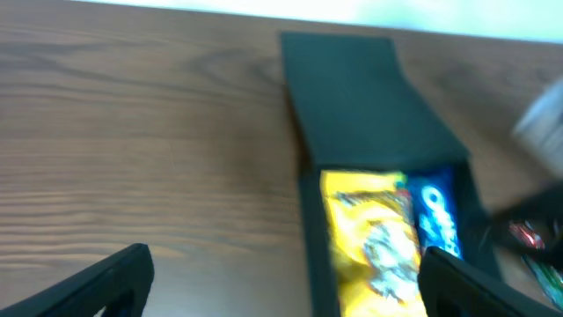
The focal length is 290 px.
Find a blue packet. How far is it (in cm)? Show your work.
Location: (428, 184)
Opposite edges: (414, 217), (454, 212)
Span in pixels = √((454 - 414)² + (217 - 212)²) = 40 px
Real span ≈ 4.7 cm
Depth = focal length · real span / span in pixels = 290 · 4.7 / 40 = 34.1 cm
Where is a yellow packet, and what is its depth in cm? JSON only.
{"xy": [374, 246], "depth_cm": 28.4}
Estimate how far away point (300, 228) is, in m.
0.357
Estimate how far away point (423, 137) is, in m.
0.355
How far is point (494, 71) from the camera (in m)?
0.516
